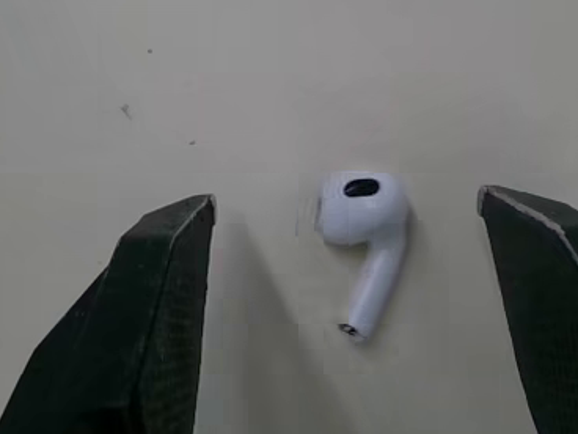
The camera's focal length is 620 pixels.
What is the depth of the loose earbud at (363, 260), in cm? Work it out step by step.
True span ≈ 3.0 cm
Opposite edges: (363, 172), (363, 342)
Span in pixels = 342 - 172 = 170 px
Distance from the camera = focal length × true span / span in pixels = 620 × 3.0 / 170 = 10.9 cm
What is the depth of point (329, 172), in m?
0.116
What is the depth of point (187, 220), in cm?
8.6
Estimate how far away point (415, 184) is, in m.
0.115
